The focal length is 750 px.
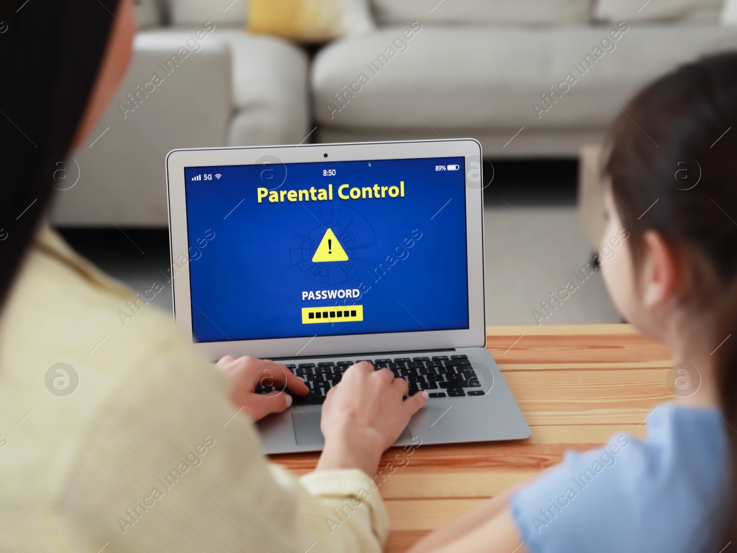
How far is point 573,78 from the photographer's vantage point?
2.92 meters

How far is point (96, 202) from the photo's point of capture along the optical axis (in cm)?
251

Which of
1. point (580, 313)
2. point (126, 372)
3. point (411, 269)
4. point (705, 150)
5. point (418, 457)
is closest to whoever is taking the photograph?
point (126, 372)

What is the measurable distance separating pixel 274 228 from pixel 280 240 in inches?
0.7

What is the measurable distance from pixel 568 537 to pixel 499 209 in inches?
106

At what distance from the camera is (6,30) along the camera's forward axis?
0.36 metres

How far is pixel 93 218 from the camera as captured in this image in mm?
2551

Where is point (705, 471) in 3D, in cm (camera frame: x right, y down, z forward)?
(24, 14, 53)

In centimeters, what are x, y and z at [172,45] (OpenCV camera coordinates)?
(-61, -72, 234)

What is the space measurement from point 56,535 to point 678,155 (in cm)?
45

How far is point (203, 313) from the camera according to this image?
96 centimetres

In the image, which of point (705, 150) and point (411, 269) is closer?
point (705, 150)

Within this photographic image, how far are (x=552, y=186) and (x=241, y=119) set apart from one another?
152cm

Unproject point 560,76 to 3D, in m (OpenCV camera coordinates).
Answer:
(0.75, -0.78, 2.92)

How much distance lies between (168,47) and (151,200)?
0.50 m

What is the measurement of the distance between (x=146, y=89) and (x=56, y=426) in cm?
214

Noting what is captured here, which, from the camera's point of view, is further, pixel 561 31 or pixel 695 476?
pixel 561 31

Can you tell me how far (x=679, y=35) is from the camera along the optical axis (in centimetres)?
304

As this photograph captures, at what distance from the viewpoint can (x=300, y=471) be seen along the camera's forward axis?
0.75m

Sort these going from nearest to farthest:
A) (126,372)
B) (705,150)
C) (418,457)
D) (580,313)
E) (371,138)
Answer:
(126,372)
(705,150)
(418,457)
(580,313)
(371,138)

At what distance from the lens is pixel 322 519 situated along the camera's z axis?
23.4 inches

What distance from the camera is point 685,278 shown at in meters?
0.53
